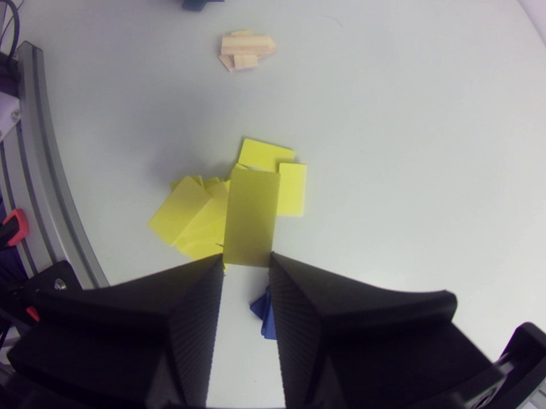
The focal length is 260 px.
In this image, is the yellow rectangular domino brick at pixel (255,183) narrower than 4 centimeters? yes
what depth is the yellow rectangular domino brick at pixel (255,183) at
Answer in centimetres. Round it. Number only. 13
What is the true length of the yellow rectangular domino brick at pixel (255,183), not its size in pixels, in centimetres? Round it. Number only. 5
